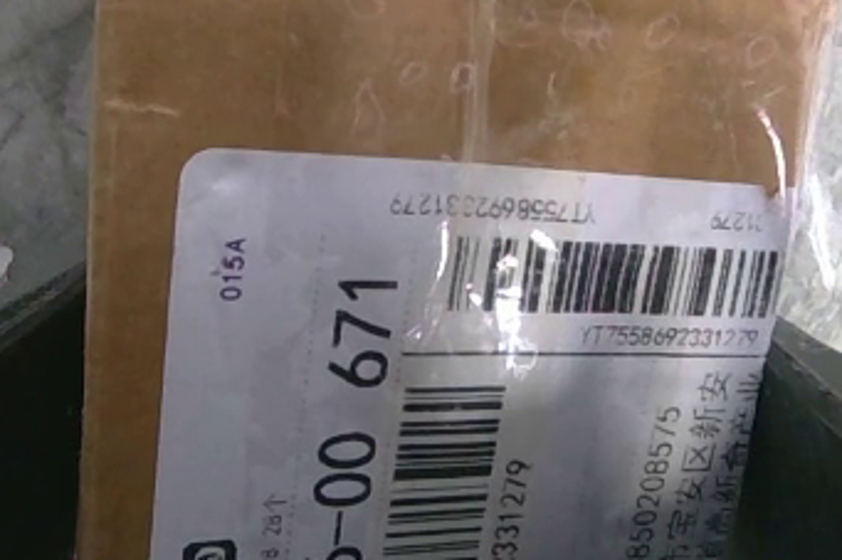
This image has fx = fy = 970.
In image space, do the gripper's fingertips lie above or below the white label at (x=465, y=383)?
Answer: Above.
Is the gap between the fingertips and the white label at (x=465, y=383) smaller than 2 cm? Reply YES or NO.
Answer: NO.
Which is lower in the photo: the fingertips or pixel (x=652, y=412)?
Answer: Pixel (x=652, y=412).
